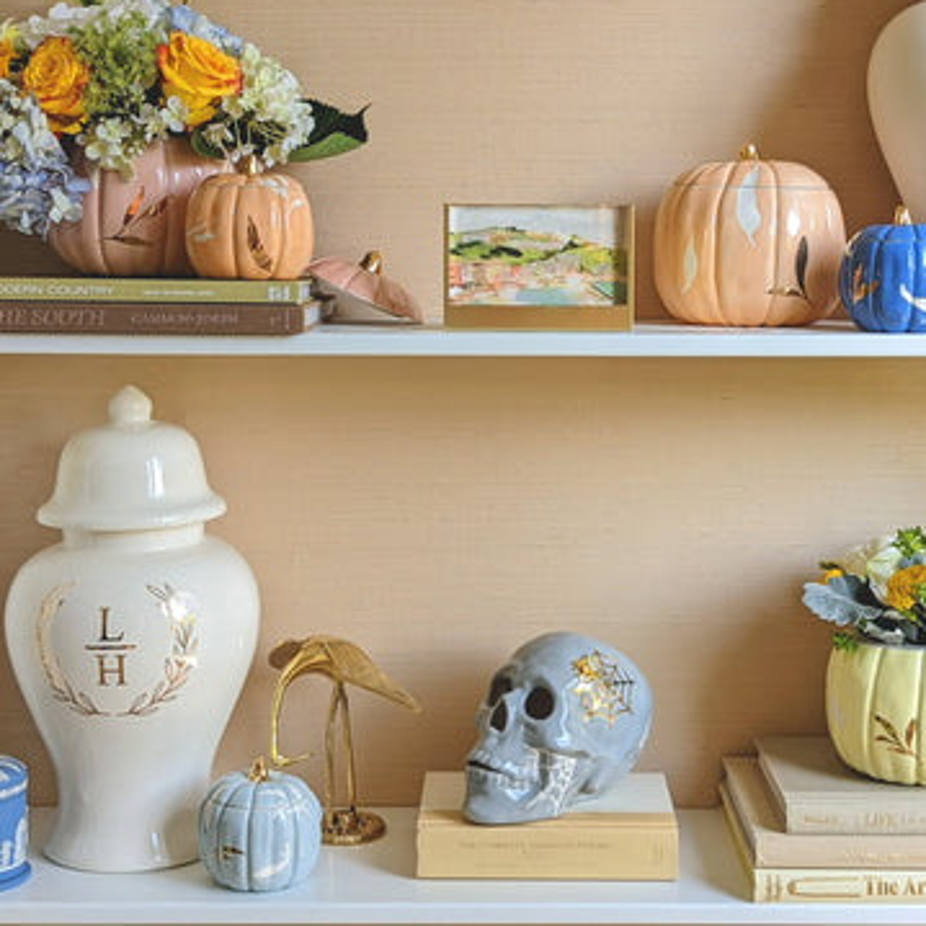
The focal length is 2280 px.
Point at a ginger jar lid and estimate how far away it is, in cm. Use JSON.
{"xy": [130, 473], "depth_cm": 203.1}
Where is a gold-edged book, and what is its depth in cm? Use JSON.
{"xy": [558, 842], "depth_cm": 200.2}
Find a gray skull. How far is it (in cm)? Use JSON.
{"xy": [555, 728], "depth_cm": 201.0}
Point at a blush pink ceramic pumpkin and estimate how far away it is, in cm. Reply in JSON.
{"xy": [749, 243], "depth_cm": 201.6}
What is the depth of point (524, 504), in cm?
220.4
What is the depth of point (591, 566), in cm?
220.7
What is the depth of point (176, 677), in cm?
200.9
